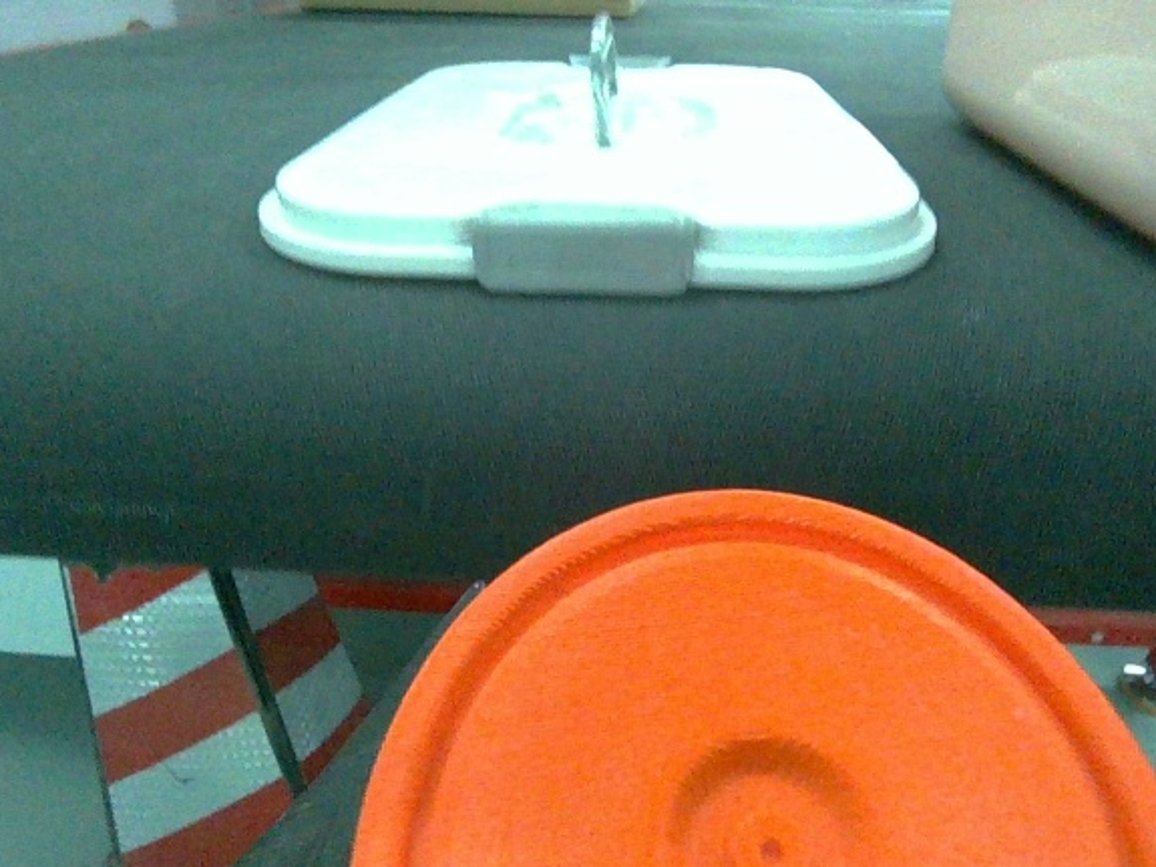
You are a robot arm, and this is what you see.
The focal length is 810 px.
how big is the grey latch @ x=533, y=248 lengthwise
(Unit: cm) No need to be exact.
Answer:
~7 cm
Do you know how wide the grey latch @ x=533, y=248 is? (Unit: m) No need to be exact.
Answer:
~0.03 m
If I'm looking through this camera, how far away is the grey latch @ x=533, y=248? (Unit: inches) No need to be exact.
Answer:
~10 in
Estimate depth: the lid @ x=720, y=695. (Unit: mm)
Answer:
~63 mm
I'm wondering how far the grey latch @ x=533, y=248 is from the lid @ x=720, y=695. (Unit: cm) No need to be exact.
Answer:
~20 cm
